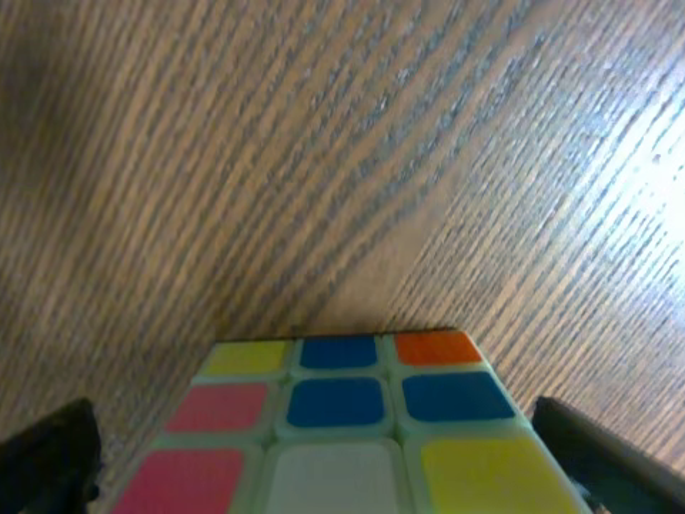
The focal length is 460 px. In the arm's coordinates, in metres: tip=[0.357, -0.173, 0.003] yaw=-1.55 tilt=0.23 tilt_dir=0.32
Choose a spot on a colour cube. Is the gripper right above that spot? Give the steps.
Colour cube: pixel (361, 423)
Going straight down, the gripper lands at: (305, 397)
Error right in the image ≈ 0.010 m
Error up in the image ≈ 0.015 m (measured in the arm's xy plane; from this camera angle, the point appears below the landing spot)
Image right, in the arm's axes = (cos(yaw), sin(yaw)) = (cos(-1.55), sin(-1.55)) = (0.021, -1.000)
Image up, in the arm's axes = (-sin(yaw), cos(yaw)) = (1.000, 0.021)
Move = error right · image right + error up · image up = 0.010 · (0.021, -1.000) + 0.015 · (1.000, 0.021) = (0.015, -0.010) m
New position = tip + move = (0.357, -0.173) + (0.015, -0.010) = (0.372, -0.183) m
Length of the move = √(0.015² + (-0.010)²) = 0.018 m
Lined up (within 0.02 m)? 0.018 < 0.02, so yes
